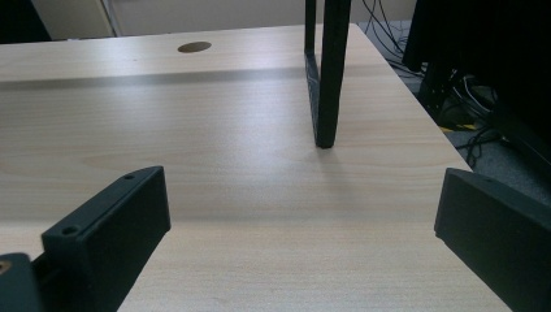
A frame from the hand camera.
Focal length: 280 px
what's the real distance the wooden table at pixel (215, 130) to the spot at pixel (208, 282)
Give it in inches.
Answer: 3.3
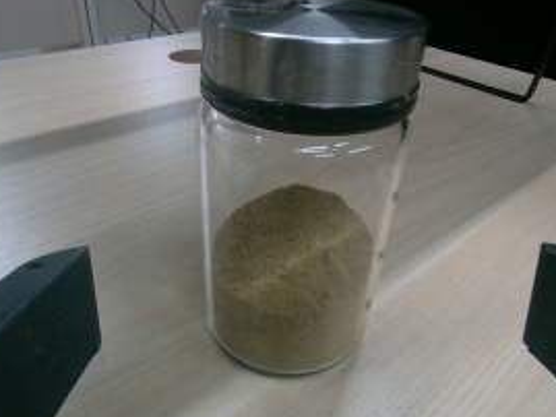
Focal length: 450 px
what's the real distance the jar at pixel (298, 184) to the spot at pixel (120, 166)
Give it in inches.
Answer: 7.3
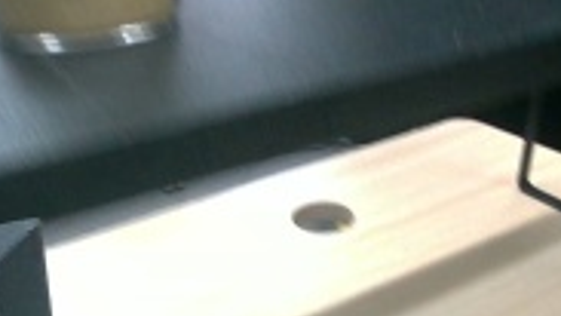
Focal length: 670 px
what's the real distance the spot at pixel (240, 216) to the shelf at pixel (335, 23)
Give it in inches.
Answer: 11.3
